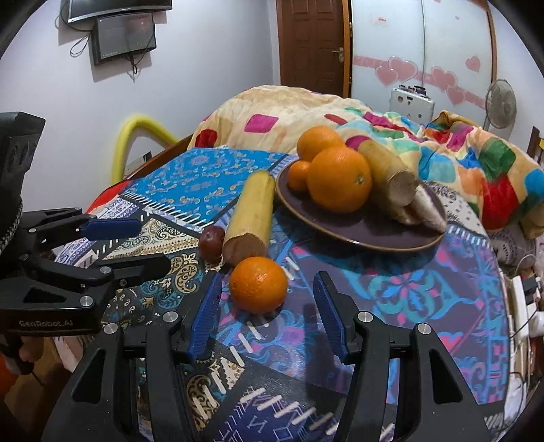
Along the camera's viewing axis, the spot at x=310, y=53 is 1.86m out.
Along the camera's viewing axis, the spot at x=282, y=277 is 0.12m out.
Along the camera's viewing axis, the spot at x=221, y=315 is 0.13m out.
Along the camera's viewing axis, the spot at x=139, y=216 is 0.22m out.
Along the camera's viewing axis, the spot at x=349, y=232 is 0.17m out.
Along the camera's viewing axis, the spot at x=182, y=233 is 0.20m out.
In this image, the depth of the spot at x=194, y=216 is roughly 0.22m.
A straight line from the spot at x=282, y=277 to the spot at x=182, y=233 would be 0.12m long.
